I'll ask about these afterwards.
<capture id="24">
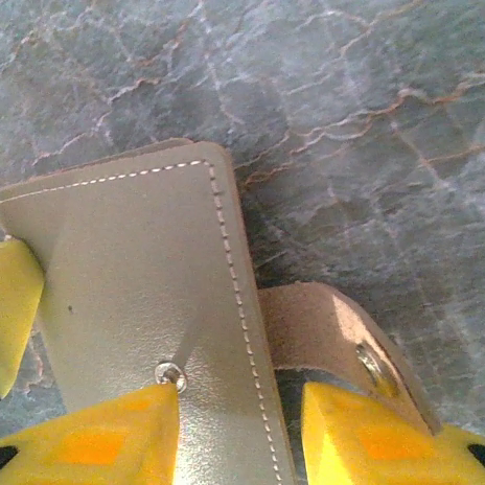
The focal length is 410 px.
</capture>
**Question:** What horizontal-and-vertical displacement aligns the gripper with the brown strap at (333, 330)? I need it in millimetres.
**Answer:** right by 20 and up by 19

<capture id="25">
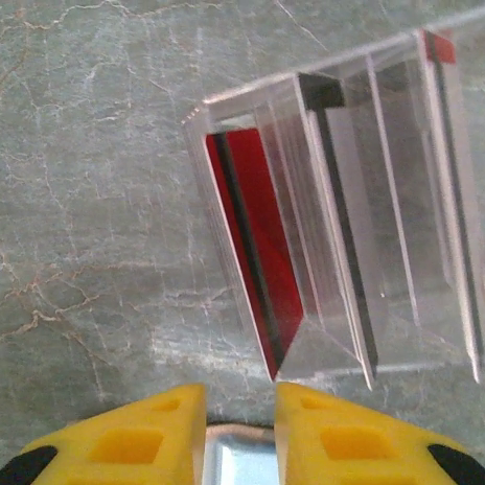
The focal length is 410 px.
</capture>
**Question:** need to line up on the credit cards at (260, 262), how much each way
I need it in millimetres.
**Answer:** right by 8 and up by 2

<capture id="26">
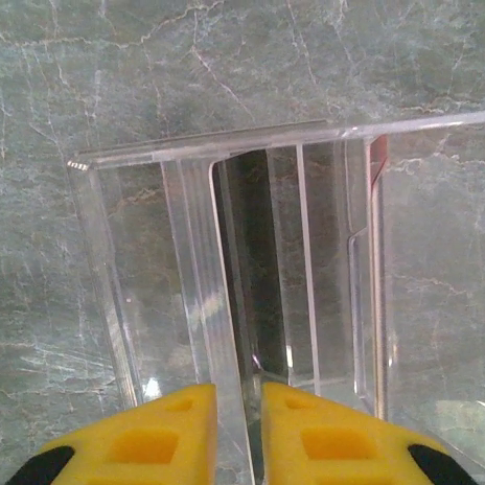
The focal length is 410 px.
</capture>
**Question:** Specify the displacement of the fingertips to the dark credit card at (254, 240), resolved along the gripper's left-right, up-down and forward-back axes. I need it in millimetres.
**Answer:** right by 6, up by 7 and forward by 71

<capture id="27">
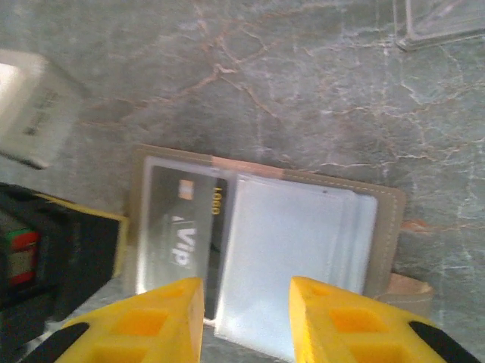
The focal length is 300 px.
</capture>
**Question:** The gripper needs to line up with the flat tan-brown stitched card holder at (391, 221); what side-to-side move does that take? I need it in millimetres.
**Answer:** right by 68

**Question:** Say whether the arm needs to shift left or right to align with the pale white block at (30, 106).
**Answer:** left

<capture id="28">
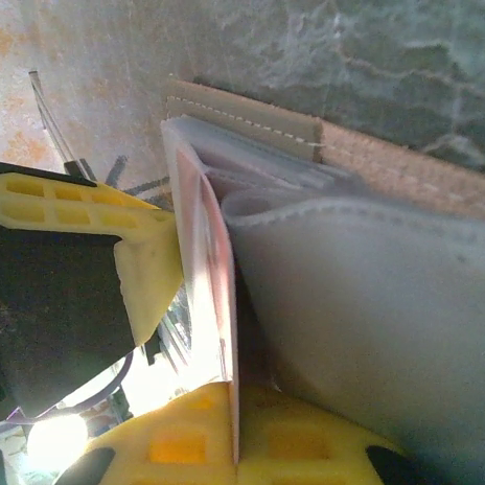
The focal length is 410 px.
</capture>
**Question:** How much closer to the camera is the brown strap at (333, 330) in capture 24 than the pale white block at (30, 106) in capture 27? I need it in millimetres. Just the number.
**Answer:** 23

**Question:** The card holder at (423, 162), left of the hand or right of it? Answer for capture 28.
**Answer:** right

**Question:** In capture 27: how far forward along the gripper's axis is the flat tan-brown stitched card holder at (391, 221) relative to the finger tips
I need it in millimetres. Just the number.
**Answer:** 48

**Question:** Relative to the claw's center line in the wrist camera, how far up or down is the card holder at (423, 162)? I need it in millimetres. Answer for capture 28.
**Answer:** up by 60

